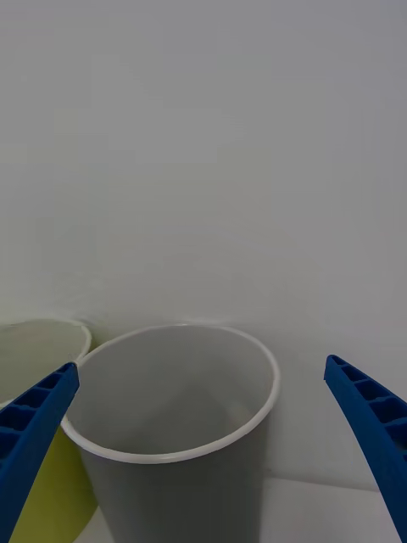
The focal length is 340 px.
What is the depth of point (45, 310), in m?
0.462
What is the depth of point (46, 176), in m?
0.400
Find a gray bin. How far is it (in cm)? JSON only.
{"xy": [181, 433], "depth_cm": 41.7}
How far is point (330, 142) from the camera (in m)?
0.311
